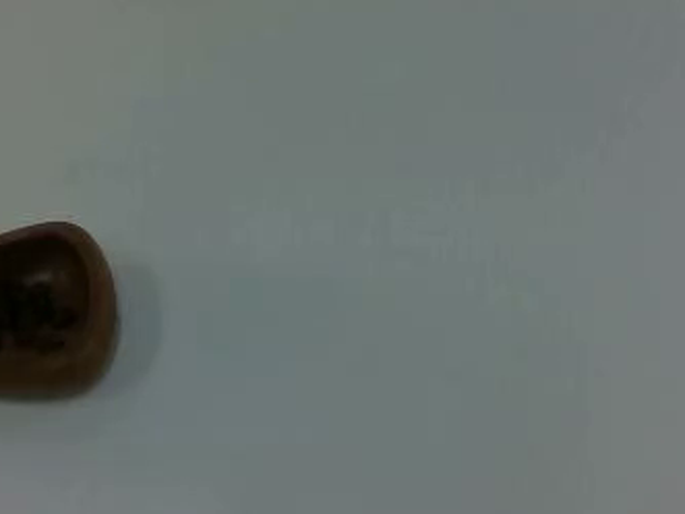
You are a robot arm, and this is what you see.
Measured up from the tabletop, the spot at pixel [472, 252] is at 0 cm.
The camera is 39 cm above the tabletop.
